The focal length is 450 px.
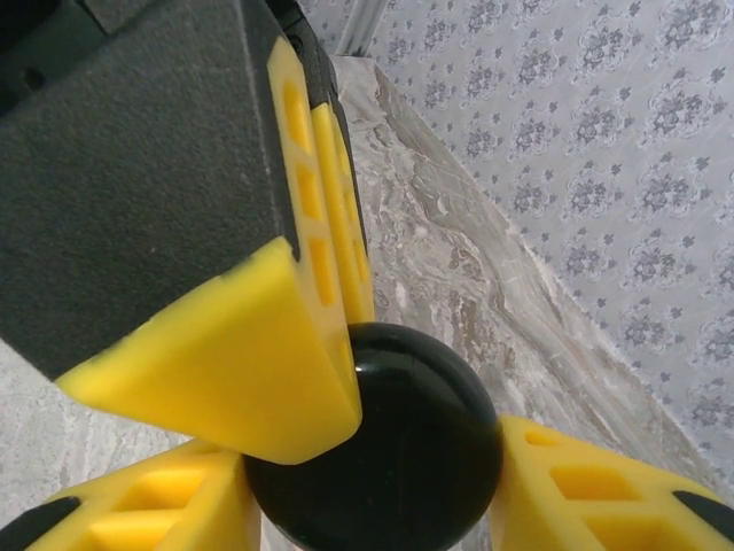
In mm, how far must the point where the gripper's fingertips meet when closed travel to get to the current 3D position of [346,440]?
17

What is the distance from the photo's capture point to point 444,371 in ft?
0.27

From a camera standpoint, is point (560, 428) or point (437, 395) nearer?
point (437, 395)

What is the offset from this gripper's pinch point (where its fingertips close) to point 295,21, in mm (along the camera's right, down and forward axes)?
(-17, -92, 5)

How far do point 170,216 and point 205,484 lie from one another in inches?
1.74

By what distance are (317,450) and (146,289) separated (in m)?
0.04

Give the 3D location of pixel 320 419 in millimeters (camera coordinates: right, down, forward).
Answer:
(-7, 22, 68)

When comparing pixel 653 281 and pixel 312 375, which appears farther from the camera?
pixel 653 281

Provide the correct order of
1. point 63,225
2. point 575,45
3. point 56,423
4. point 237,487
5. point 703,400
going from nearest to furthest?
1. point 63,225
2. point 237,487
3. point 56,423
4. point 703,400
5. point 575,45

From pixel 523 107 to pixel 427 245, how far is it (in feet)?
0.81

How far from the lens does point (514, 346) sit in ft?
1.64

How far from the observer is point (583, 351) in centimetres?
54.2

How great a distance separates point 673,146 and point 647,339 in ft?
0.71

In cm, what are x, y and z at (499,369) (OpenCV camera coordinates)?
(13.7, 9.9, 47.0)

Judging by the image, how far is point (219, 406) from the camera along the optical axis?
2.26 inches

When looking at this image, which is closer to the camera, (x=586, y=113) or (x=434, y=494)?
(x=434, y=494)

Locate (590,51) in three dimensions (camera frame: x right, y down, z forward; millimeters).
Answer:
(263, -266, 528)

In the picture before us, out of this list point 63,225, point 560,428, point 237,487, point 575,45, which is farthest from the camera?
point 575,45

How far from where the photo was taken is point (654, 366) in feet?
1.70

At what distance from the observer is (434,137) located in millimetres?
709

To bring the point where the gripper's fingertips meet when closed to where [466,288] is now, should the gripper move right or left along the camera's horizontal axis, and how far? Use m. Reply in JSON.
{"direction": "right", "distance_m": 0.112}

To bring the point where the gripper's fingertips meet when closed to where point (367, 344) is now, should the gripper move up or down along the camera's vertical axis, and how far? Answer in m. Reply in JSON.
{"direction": "up", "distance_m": 0.023}

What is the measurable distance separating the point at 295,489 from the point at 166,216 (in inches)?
2.28

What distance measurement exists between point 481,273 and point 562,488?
493 mm

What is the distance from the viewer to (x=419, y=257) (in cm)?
52.2

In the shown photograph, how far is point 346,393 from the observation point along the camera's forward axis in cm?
6.7

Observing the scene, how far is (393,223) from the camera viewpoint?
21.26 inches
